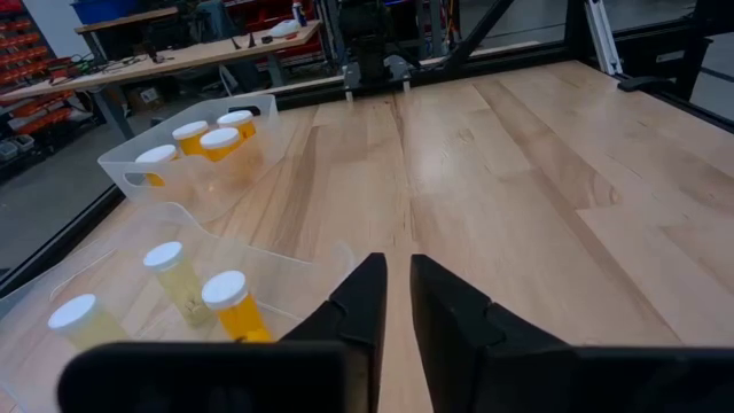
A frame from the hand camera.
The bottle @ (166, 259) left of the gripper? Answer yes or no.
Yes.
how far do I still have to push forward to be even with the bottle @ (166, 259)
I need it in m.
Around 0.133 meters.
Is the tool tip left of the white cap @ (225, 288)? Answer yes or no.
No.
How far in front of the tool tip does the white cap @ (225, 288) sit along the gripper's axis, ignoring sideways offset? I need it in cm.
Around 9.4 centimeters.
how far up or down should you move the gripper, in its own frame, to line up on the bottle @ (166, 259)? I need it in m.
0.064 meters down.
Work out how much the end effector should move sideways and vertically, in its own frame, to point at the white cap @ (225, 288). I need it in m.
0.096 meters to the left and 0.063 meters down.
